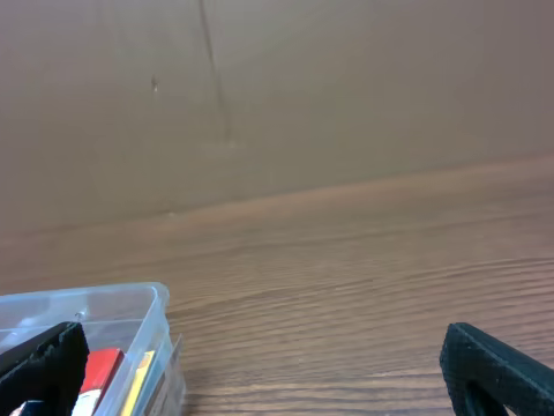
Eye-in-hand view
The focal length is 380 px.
| pixel 383,358 depth value | 309 mm |
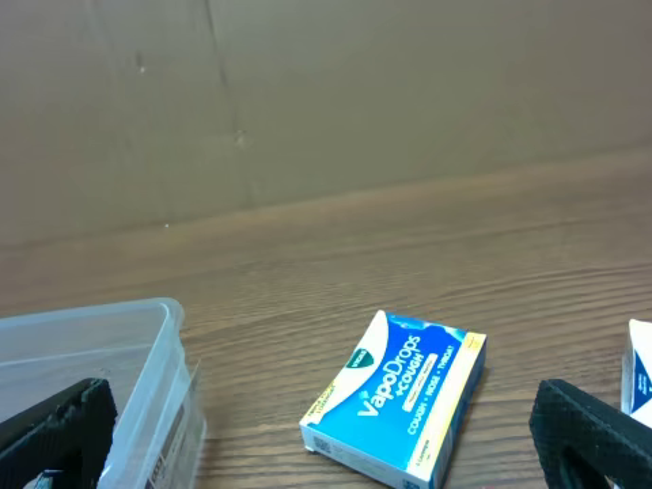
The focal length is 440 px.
| pixel 406,140 depth value | 604 mm |
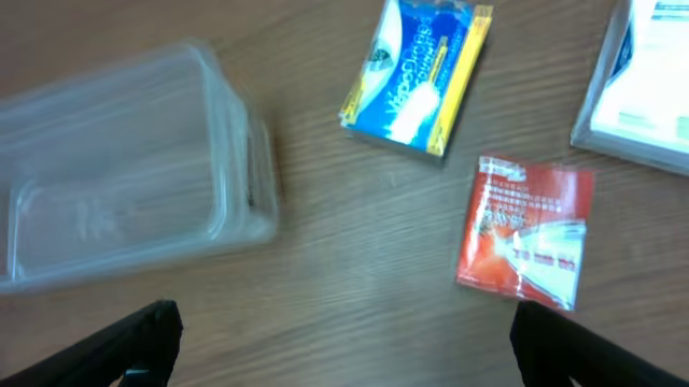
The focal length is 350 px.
| pixel 516,144 depth value | 262 mm |
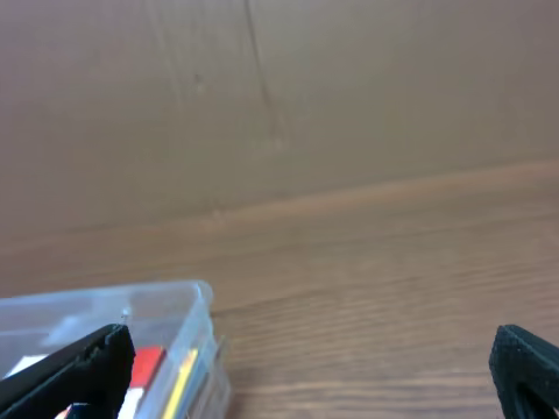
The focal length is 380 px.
| pixel 516,288 depth value | 338 mm |
